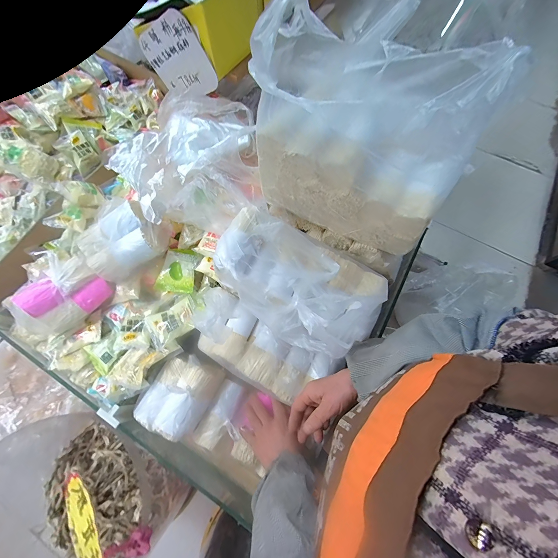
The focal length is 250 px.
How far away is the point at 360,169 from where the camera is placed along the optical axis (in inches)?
14.02

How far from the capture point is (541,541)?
13.3 cm

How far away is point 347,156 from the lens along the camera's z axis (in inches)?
13.95

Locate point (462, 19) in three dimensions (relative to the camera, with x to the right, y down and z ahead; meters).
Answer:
(0.743, -1.048, 1.020)

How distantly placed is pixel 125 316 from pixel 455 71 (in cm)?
69.8

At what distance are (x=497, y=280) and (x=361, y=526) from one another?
103.8 centimetres

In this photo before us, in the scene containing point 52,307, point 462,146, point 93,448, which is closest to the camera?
point 462,146

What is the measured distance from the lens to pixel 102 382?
20.19 inches

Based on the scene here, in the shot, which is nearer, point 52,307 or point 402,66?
point 402,66

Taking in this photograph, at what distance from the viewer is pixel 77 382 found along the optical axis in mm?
517

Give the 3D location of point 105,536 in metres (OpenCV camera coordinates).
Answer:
(-0.485, 0.721, 0.691)

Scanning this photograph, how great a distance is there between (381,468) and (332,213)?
1.187 feet

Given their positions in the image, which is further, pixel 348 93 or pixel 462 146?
pixel 348 93

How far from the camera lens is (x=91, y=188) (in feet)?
1.948

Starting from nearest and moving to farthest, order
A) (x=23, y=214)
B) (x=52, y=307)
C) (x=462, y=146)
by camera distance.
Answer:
1. (x=462, y=146)
2. (x=52, y=307)
3. (x=23, y=214)

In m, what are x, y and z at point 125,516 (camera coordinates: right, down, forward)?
(-0.432, 0.670, 0.697)

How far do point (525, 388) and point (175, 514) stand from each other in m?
0.986

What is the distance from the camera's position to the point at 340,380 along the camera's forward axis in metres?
0.390

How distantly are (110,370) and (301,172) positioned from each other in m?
0.533

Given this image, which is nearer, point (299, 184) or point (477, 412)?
point (477, 412)

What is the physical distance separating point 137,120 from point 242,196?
46.4 cm

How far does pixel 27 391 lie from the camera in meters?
0.886

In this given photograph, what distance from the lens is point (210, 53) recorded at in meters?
0.575
